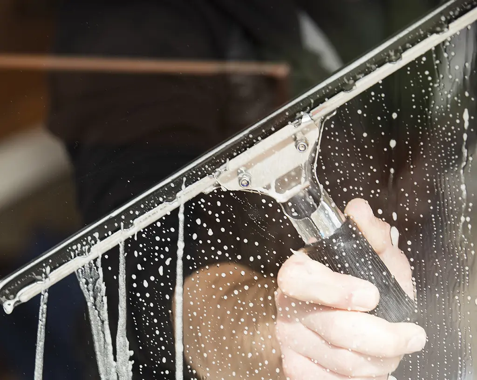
Let me know the depth of the black rubber grip at <364, 268>. Report lengths in meters.
=> 0.31
